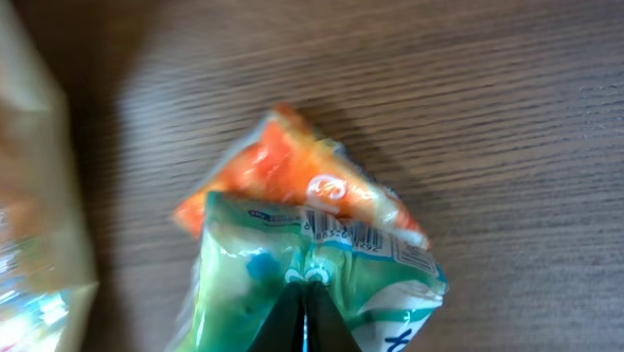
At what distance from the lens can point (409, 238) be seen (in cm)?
10.9

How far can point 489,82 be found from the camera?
4.88 inches

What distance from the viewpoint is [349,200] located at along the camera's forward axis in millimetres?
107

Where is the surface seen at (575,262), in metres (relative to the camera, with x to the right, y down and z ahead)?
(0.103, 0.034, 0.136)

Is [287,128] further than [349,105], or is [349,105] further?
[349,105]

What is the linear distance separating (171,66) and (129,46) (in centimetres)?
1.9

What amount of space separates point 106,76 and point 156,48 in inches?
0.98

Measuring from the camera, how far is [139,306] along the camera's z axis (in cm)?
15.9

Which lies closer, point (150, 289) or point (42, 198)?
point (42, 198)

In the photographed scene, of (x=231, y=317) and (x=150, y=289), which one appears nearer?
(x=231, y=317)

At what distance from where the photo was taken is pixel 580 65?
0.12 metres

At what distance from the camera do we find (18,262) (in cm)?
12.6

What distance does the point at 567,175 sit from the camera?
0.422ft

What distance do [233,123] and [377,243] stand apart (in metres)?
0.07

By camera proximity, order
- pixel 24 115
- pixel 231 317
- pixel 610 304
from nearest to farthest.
pixel 231 317
pixel 24 115
pixel 610 304

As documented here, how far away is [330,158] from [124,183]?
9.5 centimetres

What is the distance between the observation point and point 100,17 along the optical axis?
0.13m

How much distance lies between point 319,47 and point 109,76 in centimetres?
8.6

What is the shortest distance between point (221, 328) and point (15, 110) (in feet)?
0.32

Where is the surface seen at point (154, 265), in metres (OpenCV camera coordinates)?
(-0.071, 0.040, 0.154)

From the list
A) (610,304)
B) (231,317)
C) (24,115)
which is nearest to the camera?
(231,317)

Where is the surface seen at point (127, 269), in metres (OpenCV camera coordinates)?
(-0.084, 0.043, 0.155)

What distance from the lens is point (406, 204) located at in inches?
5.38
